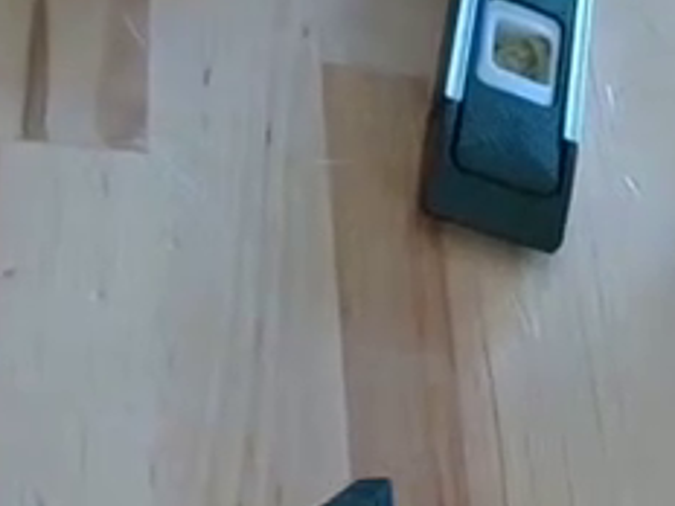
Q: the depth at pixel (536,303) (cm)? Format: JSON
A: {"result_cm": 24.8}
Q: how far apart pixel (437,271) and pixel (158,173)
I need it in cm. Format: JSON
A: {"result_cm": 7.2}
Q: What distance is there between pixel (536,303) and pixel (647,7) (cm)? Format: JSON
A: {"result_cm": 12.6}
